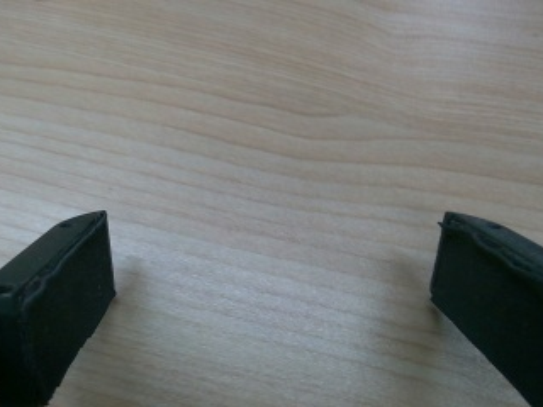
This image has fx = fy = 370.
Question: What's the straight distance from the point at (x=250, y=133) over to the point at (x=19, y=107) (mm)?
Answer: Around 84 millimetres.

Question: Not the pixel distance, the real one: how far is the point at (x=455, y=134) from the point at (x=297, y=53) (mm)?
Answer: Around 66 millimetres.

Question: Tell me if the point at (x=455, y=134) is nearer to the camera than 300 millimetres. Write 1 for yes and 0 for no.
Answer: 1

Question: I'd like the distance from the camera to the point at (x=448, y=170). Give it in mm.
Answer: Around 129 millimetres.

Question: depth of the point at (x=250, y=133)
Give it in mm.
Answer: Around 128 millimetres.

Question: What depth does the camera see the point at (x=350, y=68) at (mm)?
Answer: Around 146 millimetres.

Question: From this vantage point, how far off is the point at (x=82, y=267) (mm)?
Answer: Around 72 millimetres.

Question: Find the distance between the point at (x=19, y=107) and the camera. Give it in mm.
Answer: Around 124 millimetres.

